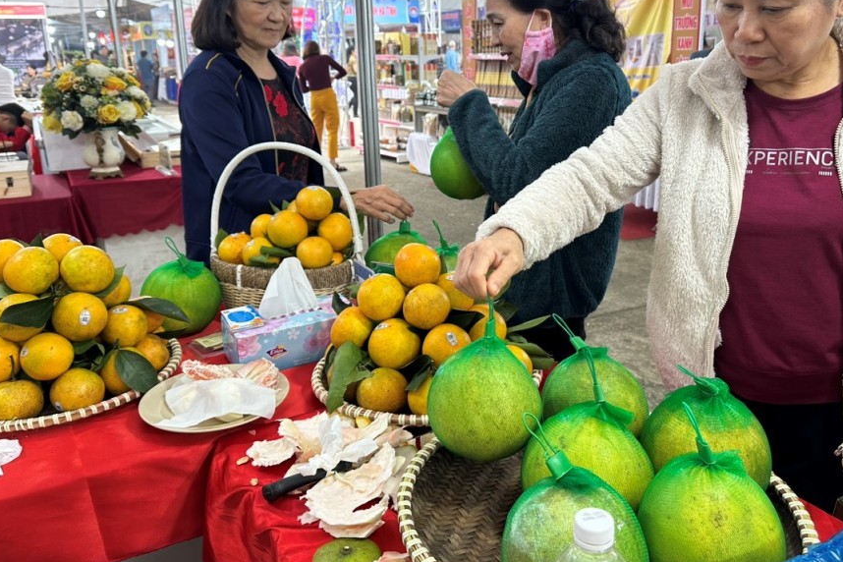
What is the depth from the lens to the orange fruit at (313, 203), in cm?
174.4
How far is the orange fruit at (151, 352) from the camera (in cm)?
144.7
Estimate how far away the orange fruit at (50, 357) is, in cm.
127.6
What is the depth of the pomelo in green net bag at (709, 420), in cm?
85.1
